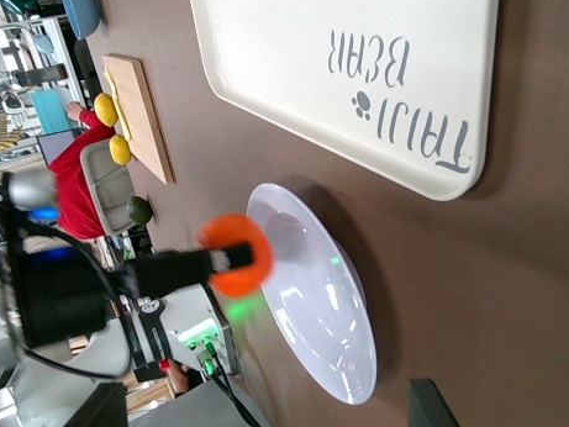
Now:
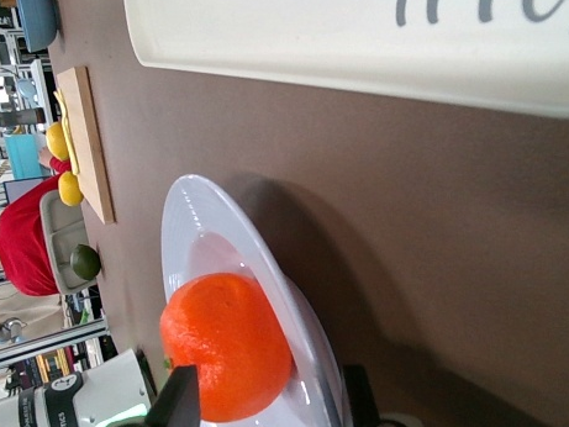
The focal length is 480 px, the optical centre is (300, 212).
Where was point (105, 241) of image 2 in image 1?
[160, 194]
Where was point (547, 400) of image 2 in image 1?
[441, 287]
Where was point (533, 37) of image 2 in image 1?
[425, 161]
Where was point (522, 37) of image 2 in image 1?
[420, 161]
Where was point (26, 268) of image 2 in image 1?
[75, 216]
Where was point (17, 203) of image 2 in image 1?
[59, 158]
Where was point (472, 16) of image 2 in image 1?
[405, 145]
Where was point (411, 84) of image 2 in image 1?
[384, 168]
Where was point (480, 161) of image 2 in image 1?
[413, 197]
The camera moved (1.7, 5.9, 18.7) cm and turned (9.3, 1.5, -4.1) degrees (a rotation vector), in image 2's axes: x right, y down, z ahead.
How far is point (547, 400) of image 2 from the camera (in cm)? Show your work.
In image 1: (441, 287)
Lens distortion: small
Without the rotation = (441, 287) rotated by (-9.3, -1.5, 4.1) degrees = (424, 379)
Parallax in x = 424 - 547 = -123 px
Pixels from centre = 424 - 300 = 124 px
Depth = (focal length × move right - pixels from centre × move ahead) / parallax = (480 × 1.7 - 124 × 18.7) / (-123) = (816 - 2318.8) / (-123) = -1502.8 / (-123) = 12.2 cm
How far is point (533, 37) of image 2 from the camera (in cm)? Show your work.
In image 1: (425, 161)
Lens distortion: small
Without the rotation = (425, 161) rotated by (-9.3, -1.5, 4.1) degrees = (412, 248)
Parallax in y = 248 - 37 = 211 px
Pixels from centre = 248 - 212 = 36 px
Depth = (focal length × move down - pixels from centre × move ahead) / parallax = (480 × 5.9 - 36 × 18.7) / 211 = (2832 - 673.2) / 211 = 2158.8 / 211 = 10.2 cm
